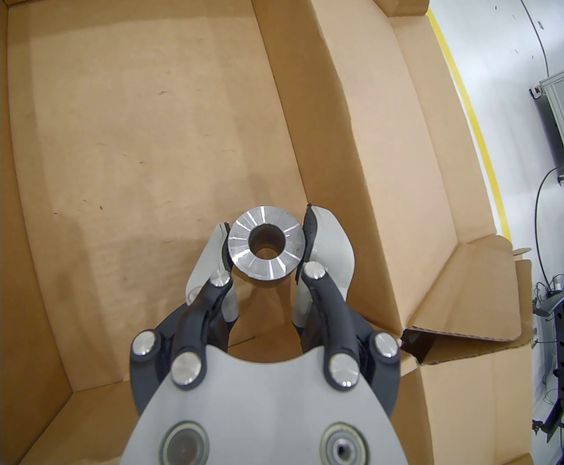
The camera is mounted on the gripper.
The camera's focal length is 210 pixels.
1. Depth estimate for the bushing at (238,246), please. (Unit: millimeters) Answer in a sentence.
The depth is 107 millimeters.
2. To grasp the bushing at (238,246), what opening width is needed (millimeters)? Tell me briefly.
39 millimeters
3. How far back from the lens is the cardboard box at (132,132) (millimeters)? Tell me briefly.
Somewhere near 151 millimeters.
